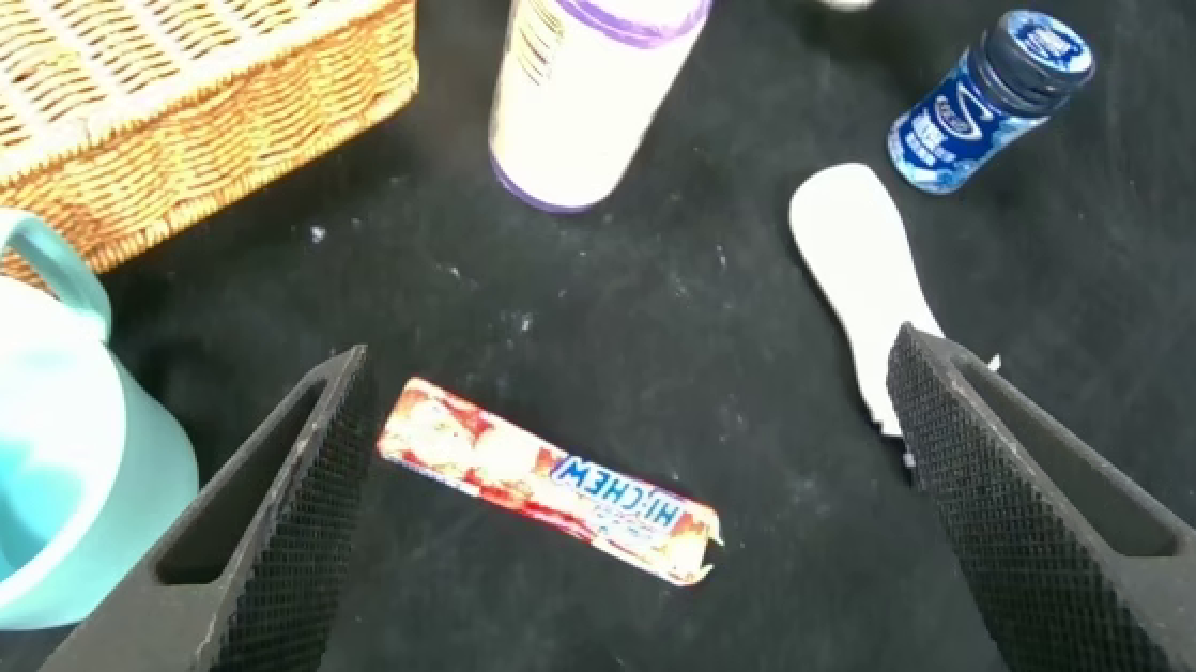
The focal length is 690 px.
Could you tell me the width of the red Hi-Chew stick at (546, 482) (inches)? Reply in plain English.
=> The true width of the red Hi-Chew stick at (546, 482) is 1.0 inches.
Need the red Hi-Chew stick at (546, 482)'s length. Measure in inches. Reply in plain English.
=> The overall length of the red Hi-Chew stick at (546, 482) works out to 4.9 inches.
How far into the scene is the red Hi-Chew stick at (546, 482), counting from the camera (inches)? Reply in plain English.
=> The depth of the red Hi-Chew stick at (546, 482) is 9.7 inches.
